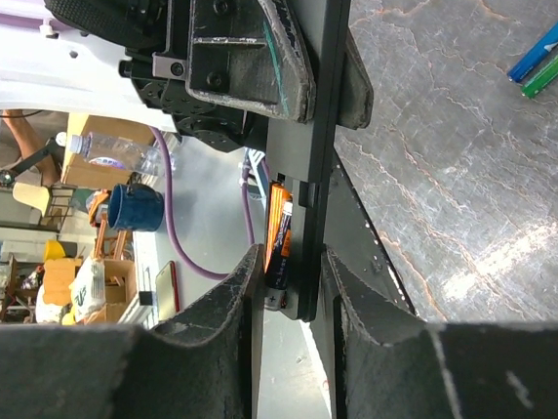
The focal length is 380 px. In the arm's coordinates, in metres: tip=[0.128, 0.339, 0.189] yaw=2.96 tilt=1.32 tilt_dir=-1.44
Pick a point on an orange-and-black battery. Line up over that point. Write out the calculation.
Orange-and-black battery: at (276, 270)
Going straight down, the gripper lands at: (491, 277)
Error right in the image ≈ 0.001 m
Error up in the image ≈ -0.008 m
Image right, in the arm's axes = (cos(yaw), sin(yaw)) = (cos(2.96), sin(2.96)) = (-0.984, 0.181)
Image up, in the arm's axes = (-sin(yaw), cos(yaw)) = (-0.181, -0.984)
Move = error right × image right + error up × image up = 0.001 × (-0.984, 0.181) + (-0.008) × (-0.181, -0.984) = (0.000, 0.008) m
New position = tip + move = (0.128, 0.339) + (0.000, 0.008) = (0.128, 0.347) m
Distance to move = √(0.000² + 0.008²) = 0.008 m
Lined up already (within 0.02 m)? 0.008 < 0.02, so yes
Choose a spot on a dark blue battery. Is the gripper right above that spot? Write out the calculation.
Dark blue battery: at (556, 35)
Going straight down, the gripper lands at: (491, 277)
Error right in the image ≈ 0.071 m
Error up in the image ≈ 0.148 m
Image right, in the arm's axes = (cos(yaw), sin(yaw)) = (cos(2.96), sin(2.96)) = (-0.984, 0.181)
Image up, in the arm's axes = (-sin(yaw), cos(yaw)) = (-0.181, -0.984)
Move = error right × image right + error up × image up = 0.071 × (-0.984, 0.181) + 0.148 × (-0.181, -0.984) = (-0.097, -0.133) m
New position = tip + move = (0.128, 0.339) + (-0.097, -0.133) = (0.031, 0.206) m
Distance to move = √((-0.097)² + (-0.133)²) = 0.165 m
Lined up (within 0.02 m)? 0.165 ≥ 0.02, so no
